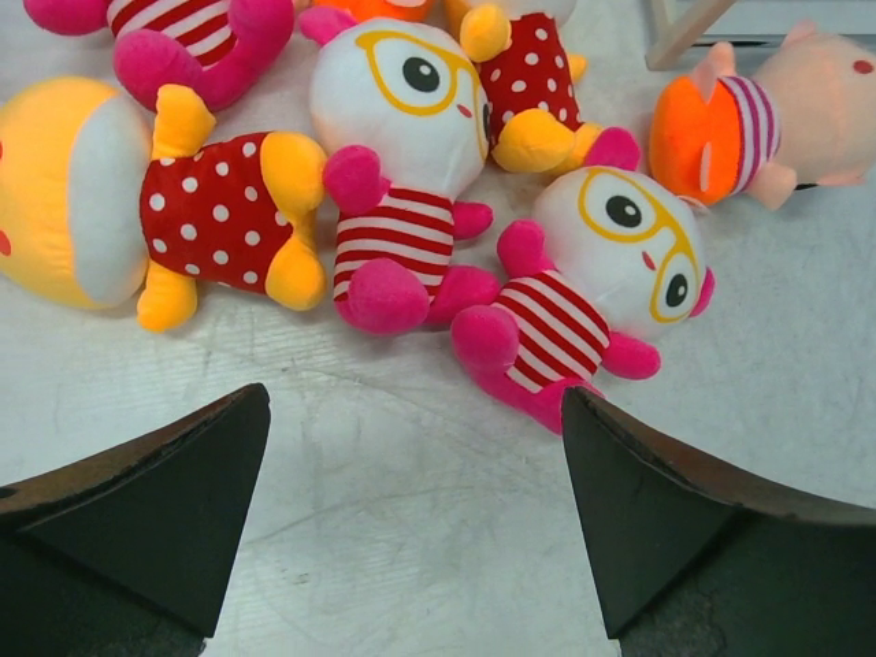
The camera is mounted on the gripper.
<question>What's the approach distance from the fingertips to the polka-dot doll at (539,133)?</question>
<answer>About 0.208 meters</answer>
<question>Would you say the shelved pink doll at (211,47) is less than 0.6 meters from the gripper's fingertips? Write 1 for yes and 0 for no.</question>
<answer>1</answer>
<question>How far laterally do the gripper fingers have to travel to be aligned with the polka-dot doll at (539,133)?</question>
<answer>Right 0.063 meters</answer>
